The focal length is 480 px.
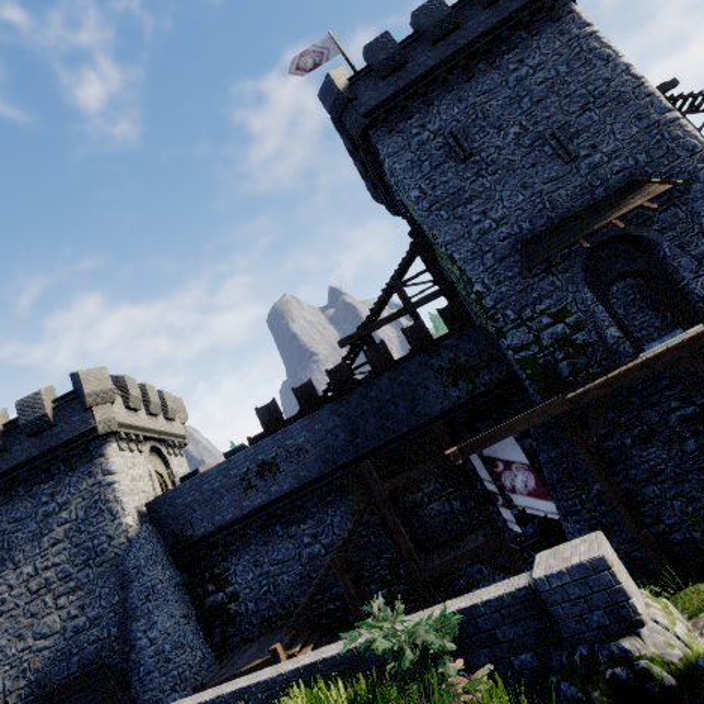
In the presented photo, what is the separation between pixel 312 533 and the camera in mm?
21808

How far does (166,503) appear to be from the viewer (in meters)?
22.7

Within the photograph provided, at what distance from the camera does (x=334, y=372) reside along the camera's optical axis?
23208 millimetres

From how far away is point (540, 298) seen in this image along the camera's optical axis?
61.9 feet

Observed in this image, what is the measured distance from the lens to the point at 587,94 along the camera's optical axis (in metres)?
19.2

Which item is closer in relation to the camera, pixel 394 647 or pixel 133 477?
pixel 394 647

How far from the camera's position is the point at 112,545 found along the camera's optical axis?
68.9 ft

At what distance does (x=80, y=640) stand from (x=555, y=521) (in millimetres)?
19946

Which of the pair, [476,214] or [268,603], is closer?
[476,214]

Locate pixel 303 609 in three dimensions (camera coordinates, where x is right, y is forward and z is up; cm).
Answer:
(-187, 1823, -926)

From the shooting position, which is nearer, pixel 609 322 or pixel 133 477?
pixel 609 322

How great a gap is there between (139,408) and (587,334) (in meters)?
21.4

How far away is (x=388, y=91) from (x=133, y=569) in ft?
77.4

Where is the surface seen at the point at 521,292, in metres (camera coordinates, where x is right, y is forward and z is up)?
(6.45, 19.05, 2.39)

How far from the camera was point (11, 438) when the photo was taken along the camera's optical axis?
71.1 ft

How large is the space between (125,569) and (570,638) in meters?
19.5

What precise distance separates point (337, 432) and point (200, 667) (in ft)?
34.8

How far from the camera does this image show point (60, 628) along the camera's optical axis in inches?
799

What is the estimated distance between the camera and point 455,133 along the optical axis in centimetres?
2020

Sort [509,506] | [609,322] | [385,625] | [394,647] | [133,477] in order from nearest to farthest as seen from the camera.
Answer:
[394,647] → [385,625] → [609,322] → [509,506] → [133,477]

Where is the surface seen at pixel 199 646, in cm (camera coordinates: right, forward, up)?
(-633, 2029, -1190)

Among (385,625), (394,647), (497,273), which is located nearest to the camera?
(394,647)

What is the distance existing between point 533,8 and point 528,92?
143 inches
